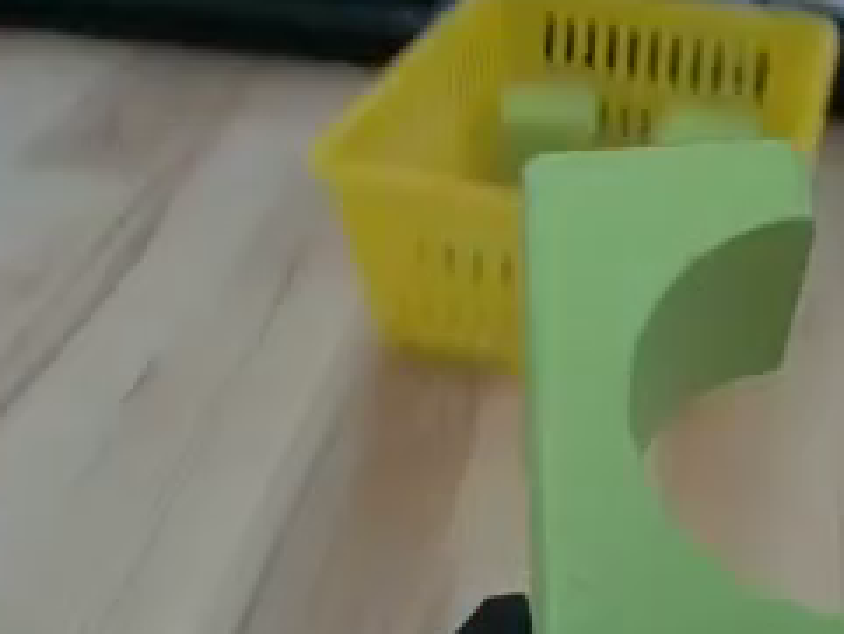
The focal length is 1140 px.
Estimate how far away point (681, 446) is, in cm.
28.0
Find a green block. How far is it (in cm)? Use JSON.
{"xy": [548, 110], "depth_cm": 34.9}
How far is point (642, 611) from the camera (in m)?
0.09
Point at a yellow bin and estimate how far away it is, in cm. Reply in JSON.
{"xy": [541, 26], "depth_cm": 36.8}
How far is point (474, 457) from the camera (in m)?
0.27
